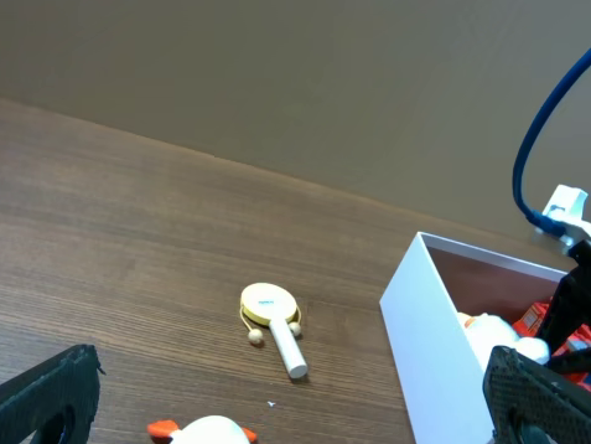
1. How far away from the viewer does point (x=522, y=272) sit? Roughly is fine.
It's roughly 388 mm from the lens.
2. Estimate the distance between the camera and point (x=40, y=181). Roughly is fine.
It's about 416 mm away.
3. Give me the range from the camera to point (x=58, y=236). Roughly is fine.
355 mm from the camera.
